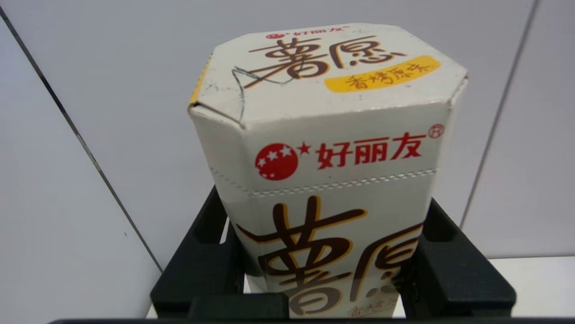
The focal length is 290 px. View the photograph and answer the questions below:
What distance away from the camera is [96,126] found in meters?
0.290

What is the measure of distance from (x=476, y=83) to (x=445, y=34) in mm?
53

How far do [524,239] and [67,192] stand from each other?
51.2 cm

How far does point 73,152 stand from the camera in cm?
29.6

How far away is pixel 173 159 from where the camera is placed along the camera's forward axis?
1.016 ft

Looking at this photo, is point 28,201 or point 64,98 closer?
point 28,201

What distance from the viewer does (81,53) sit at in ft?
0.809

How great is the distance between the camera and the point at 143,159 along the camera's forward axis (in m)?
0.312

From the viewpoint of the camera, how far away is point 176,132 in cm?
28.9

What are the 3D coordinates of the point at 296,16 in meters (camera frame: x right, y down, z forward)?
(0.007, -0.112, 0.219)

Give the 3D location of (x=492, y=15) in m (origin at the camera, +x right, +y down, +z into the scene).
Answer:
(0.151, -0.109, 0.211)

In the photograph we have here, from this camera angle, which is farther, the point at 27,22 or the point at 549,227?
the point at 549,227

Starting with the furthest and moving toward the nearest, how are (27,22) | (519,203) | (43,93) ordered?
(519,203) → (43,93) → (27,22)

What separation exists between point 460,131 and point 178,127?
0.886 feet

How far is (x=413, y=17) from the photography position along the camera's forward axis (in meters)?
0.215

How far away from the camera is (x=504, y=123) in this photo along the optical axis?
10.29 inches

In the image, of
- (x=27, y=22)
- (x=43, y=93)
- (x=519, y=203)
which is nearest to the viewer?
(x=27, y=22)

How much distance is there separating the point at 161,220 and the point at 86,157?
113 millimetres

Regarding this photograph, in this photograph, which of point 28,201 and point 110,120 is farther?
point 110,120

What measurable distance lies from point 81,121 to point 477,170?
40.3 centimetres

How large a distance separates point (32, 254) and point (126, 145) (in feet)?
0.403

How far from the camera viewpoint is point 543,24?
21.2 centimetres

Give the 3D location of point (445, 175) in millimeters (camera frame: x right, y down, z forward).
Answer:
(165, 12, 299)
